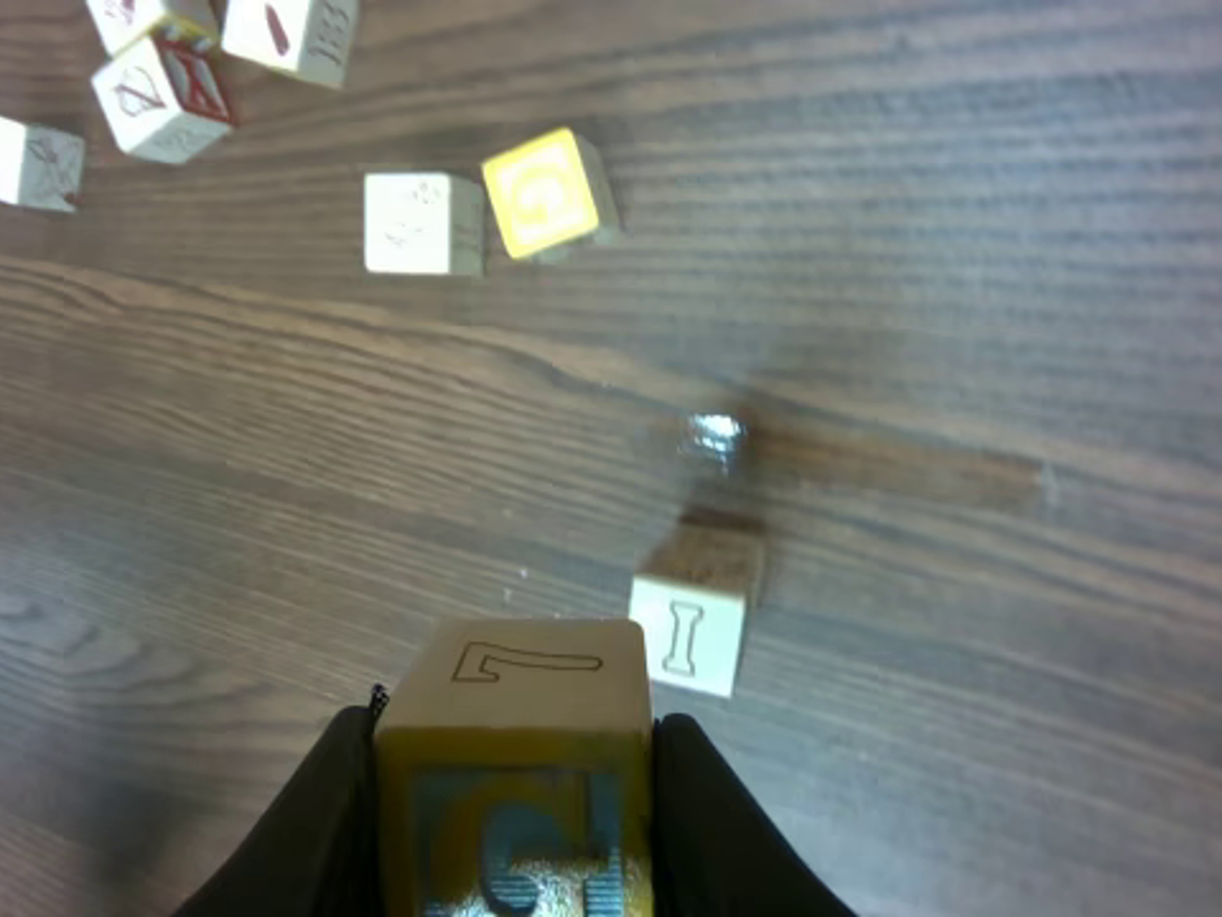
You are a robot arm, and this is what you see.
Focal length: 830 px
Q: What's the distance from my viewpoint to the pale cube at pixel (x=164, y=103)? Roughly is fine.
A: 284 mm
Q: What width must the gripper clear to close on the yellow cube at pixel (x=543, y=177)? Roughly is fine.
A: 34 mm
